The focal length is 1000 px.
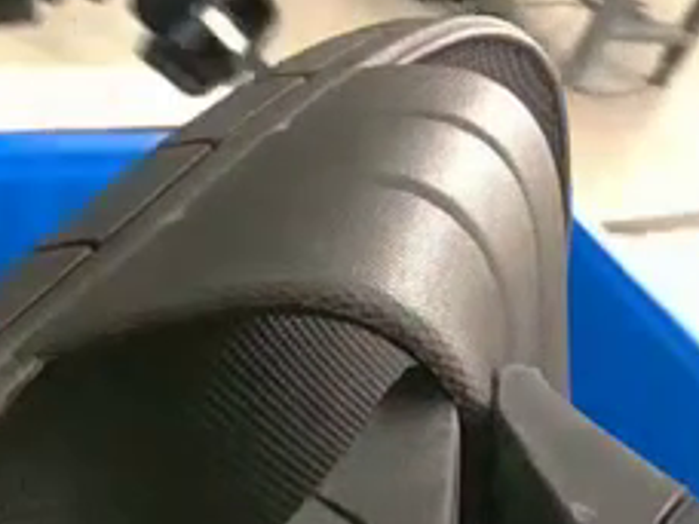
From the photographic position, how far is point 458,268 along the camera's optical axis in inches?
4.47

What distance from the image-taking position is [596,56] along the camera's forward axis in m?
3.51

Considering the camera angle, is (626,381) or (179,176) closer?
(179,176)

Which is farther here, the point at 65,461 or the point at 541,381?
the point at 65,461

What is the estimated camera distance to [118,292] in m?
0.12

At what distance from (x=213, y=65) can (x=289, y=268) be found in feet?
1.21

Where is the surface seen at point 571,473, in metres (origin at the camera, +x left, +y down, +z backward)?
(-0.018, 0.017, -0.079)

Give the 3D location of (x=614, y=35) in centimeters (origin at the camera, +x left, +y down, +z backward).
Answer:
(-93.8, -80.1, -347.7)

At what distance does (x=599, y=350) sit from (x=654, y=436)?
63mm

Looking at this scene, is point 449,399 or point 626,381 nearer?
point 449,399

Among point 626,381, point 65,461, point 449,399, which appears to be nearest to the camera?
point 449,399

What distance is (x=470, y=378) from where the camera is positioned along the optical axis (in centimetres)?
10.0

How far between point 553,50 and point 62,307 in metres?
3.64

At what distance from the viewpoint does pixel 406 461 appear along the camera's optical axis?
0.08 m

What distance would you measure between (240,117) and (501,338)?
0.179 ft

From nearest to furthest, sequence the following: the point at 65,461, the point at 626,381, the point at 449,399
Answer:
1. the point at 449,399
2. the point at 65,461
3. the point at 626,381

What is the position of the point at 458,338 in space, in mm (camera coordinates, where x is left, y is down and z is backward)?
(-11, 8, -103)

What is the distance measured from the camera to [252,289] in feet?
0.36

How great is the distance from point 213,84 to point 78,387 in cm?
36.4

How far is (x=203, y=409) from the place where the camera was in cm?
13.1

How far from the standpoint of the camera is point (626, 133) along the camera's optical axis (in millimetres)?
3364

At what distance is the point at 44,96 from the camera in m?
0.86

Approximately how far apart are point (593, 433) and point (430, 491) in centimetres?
1.9
